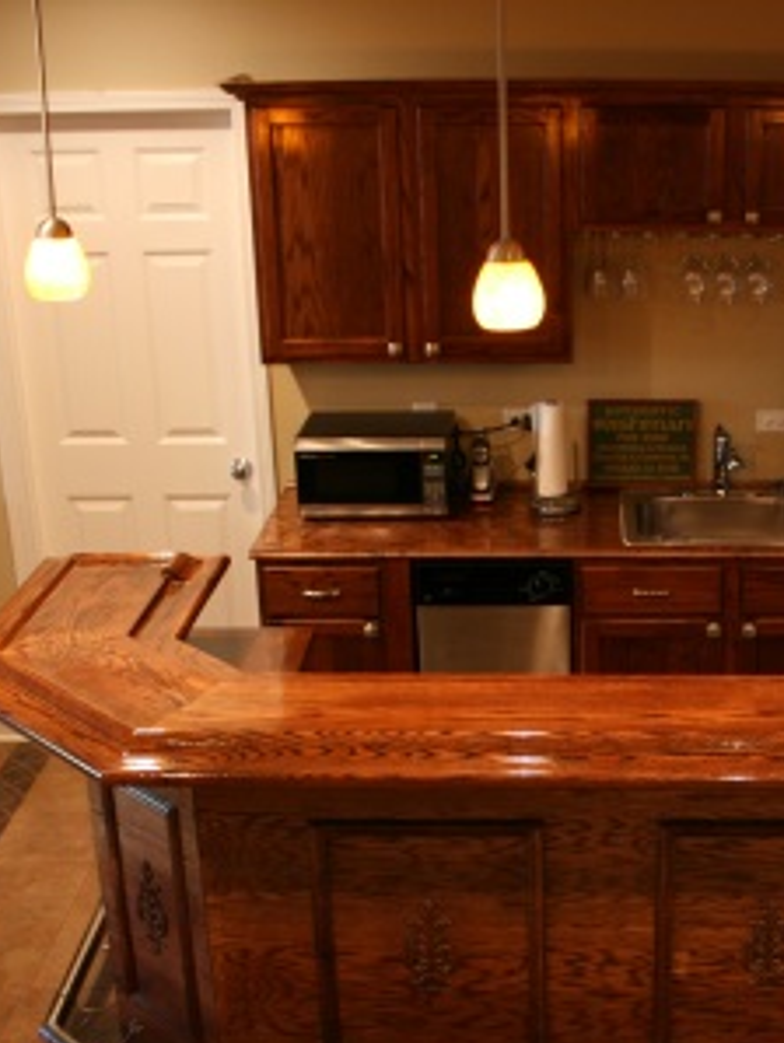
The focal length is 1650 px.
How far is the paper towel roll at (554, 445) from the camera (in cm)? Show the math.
Opposite edges: (550, 401), (553, 499)
Actual size ≈ 29.9 cm
Apparent size = sqrt((553 - 550)^2 + (499 - 401)^2) = 98 px
Distance from the camera = focal length * actual size / apparent size = 1650 * 29.9 / 98 = 503.4 cm
